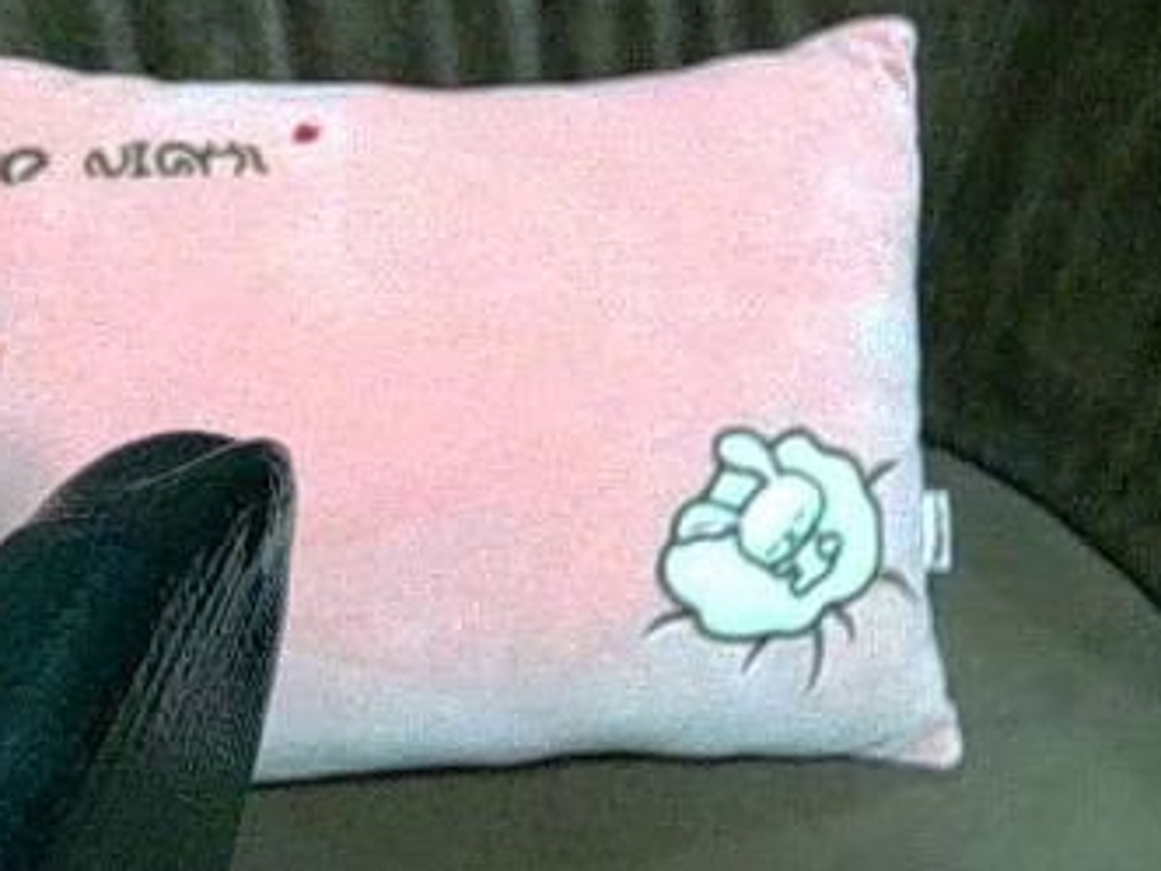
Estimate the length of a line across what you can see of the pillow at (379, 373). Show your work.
Real span ≈ 23.7 cm
Opposite edges: (379, 85), (379, 767)
Span in pixels = 767 - 85 = 682 px
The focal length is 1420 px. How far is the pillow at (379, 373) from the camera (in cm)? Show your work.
Distance from the camera = focal length * real span / span in pixels = 1420 * 23.7 / 682 = 49.3 cm
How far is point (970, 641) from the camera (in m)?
0.566
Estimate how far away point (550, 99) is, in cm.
51.4
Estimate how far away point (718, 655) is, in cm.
48.0
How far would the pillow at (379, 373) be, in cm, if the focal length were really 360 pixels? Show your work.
Distance from the camera = focal length * real span / span in pixels = 360 * 23.7 / 682 = 12.5 cm
